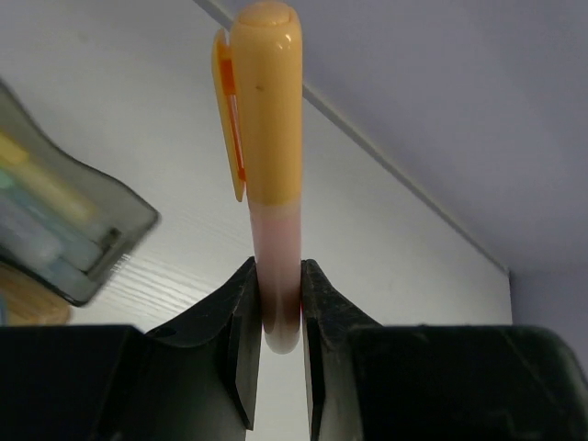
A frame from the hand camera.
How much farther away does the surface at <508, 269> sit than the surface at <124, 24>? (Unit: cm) The surface at <508, 269> is 54.2 centimetres farther back.
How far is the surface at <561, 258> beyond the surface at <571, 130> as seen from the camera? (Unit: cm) Estimated 28.9 centimetres.
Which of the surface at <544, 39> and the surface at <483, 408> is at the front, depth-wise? The surface at <483, 408> is in front.
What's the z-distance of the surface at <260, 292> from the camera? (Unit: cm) About 10.3 centimetres from the camera.
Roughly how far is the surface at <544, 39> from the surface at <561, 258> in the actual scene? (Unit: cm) 57.5 centimetres or so.
